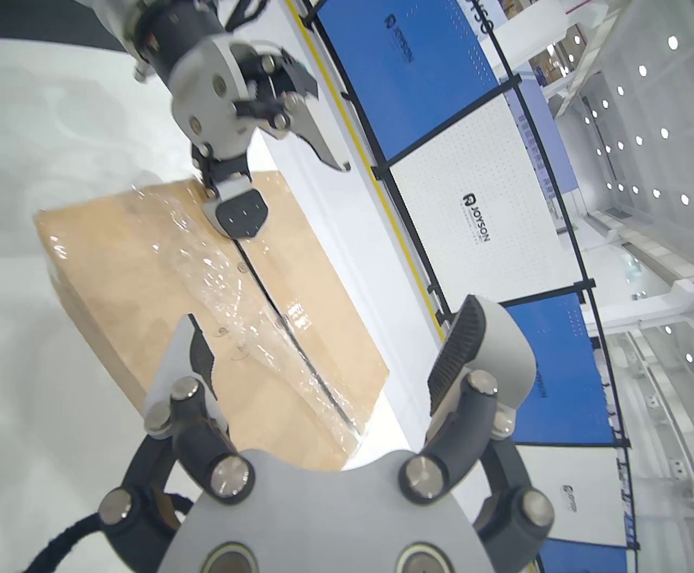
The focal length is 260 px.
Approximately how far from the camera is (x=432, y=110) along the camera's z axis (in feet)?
6.112

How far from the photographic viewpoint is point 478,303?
9.0 centimetres

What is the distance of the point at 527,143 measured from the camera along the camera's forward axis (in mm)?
1734

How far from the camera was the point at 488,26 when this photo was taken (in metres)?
1.579

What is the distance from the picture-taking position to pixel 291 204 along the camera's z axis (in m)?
0.316

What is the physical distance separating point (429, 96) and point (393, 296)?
151.6cm

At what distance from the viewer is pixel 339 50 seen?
79.91 inches

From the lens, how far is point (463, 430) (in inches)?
2.57

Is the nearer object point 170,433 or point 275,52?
point 170,433

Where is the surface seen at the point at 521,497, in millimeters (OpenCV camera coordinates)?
(44, 50, 60)

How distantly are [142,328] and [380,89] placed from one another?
2.465m

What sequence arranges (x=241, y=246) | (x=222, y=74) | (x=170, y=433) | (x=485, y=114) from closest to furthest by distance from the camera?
1. (x=170, y=433)
2. (x=222, y=74)
3. (x=241, y=246)
4. (x=485, y=114)

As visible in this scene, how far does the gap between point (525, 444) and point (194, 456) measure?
3.204m

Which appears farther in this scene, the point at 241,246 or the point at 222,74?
the point at 241,246

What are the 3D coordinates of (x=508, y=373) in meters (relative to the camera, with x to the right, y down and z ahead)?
(0.050, 0.025, 0.076)

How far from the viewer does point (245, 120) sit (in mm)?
169

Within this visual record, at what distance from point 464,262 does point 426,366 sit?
2.988 ft

